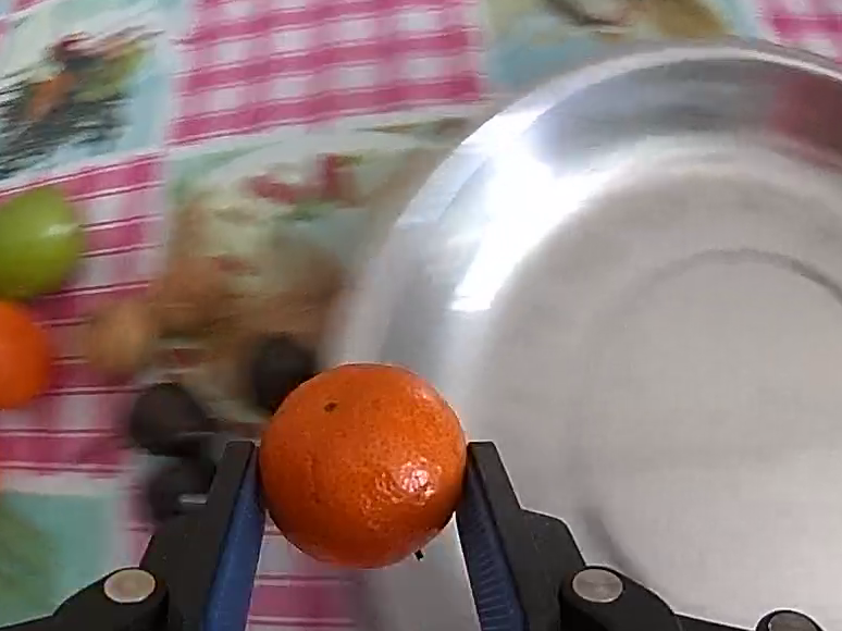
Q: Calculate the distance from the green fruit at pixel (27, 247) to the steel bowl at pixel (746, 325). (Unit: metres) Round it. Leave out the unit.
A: 0.23
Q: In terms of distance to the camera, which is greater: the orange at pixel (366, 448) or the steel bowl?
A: steel bowl
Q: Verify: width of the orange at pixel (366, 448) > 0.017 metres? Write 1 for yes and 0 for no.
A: 1
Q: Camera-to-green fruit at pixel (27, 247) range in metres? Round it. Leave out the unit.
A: 0.21
